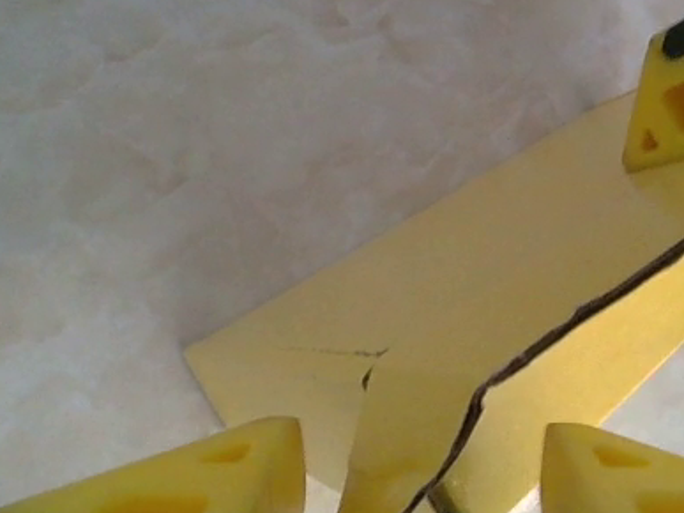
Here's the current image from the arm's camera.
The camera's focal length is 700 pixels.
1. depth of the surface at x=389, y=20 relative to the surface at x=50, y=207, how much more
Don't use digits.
five centimetres
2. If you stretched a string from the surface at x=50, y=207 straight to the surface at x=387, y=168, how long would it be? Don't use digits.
eleven centimetres
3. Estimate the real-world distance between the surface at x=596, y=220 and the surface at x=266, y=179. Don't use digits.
thirteen centimetres
